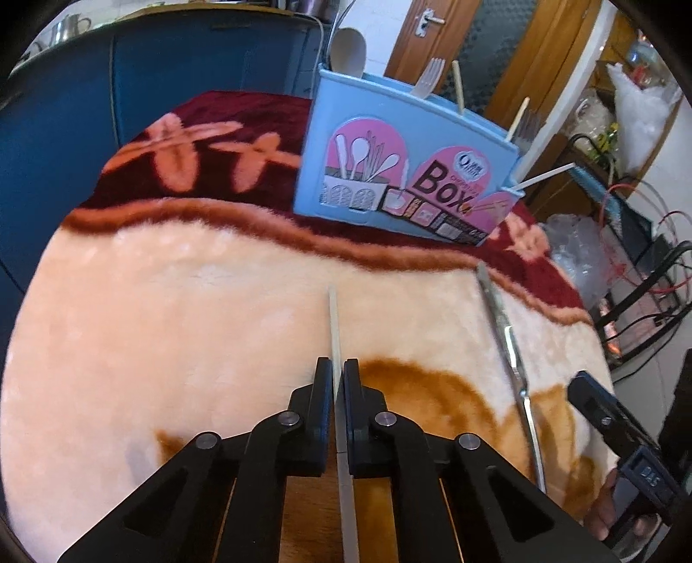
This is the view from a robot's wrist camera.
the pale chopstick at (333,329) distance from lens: 137 mm
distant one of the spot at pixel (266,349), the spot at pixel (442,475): the spot at pixel (266,349)
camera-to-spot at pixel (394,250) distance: 187 mm
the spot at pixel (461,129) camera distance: 131 mm
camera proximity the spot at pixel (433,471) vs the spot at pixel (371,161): the spot at pixel (433,471)
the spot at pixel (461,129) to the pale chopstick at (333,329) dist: 145 mm
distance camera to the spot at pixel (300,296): 147 mm
